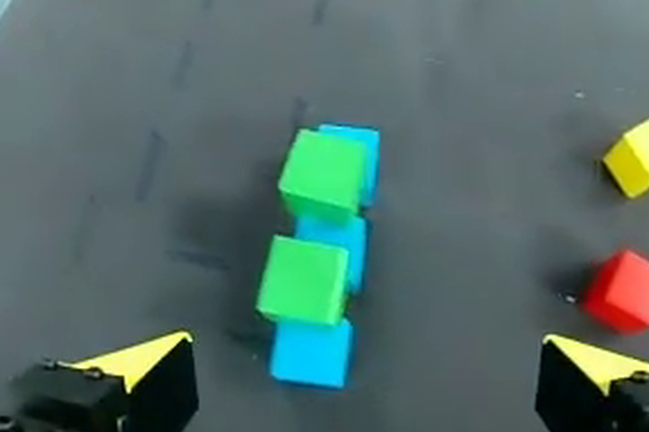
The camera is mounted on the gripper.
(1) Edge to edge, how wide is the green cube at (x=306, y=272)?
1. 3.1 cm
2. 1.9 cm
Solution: 1
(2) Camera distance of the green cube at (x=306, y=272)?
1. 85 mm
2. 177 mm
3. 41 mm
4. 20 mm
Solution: 2
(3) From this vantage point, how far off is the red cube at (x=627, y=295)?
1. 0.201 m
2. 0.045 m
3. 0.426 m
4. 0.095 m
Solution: 1
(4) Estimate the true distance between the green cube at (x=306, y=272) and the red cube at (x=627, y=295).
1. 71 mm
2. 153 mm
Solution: 2
